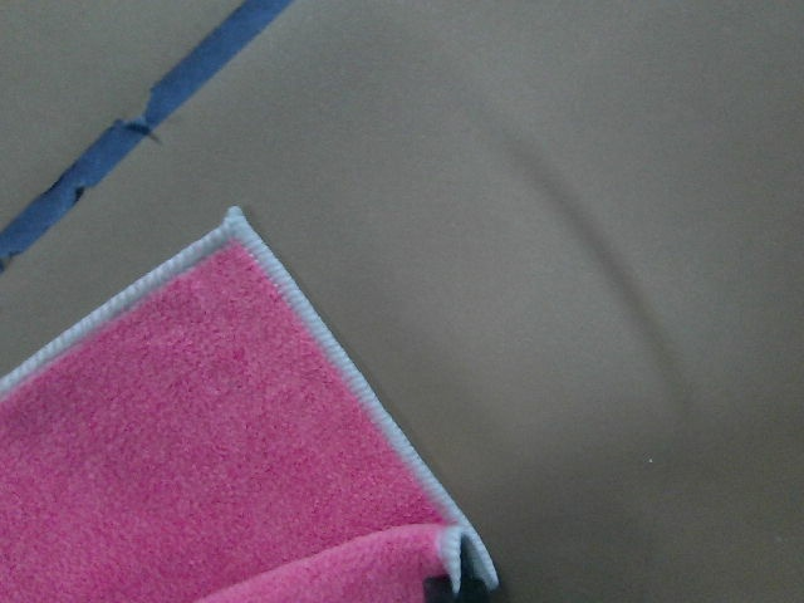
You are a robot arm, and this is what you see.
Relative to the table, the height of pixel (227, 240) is 0 centimetres.
